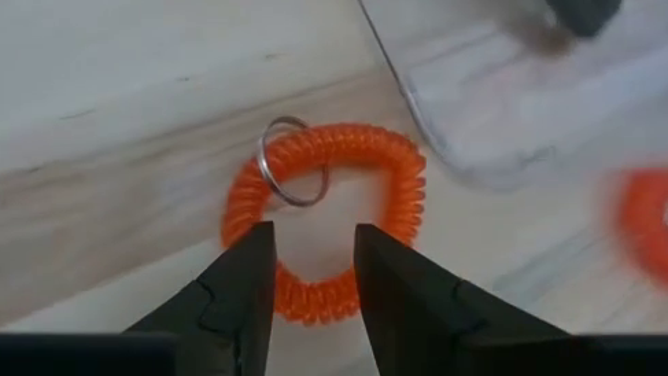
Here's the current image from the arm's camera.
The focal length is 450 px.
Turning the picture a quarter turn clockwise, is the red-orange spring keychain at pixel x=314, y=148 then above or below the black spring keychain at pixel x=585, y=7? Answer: above
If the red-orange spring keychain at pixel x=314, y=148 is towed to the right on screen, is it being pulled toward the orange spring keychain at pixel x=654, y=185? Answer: yes
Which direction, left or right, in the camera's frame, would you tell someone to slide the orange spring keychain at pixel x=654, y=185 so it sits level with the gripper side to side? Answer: left
